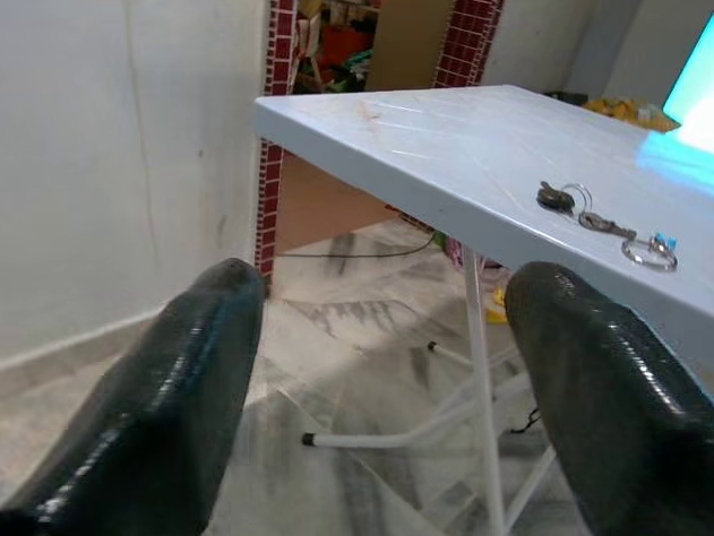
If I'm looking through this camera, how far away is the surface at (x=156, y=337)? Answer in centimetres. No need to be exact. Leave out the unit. 7
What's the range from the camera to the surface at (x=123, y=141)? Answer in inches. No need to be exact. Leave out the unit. 36
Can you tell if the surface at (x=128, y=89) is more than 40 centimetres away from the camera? Yes.
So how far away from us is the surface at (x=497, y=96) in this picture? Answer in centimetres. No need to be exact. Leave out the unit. 90
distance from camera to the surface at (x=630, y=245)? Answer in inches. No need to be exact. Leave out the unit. 15
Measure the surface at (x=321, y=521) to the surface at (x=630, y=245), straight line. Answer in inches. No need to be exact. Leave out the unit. 30
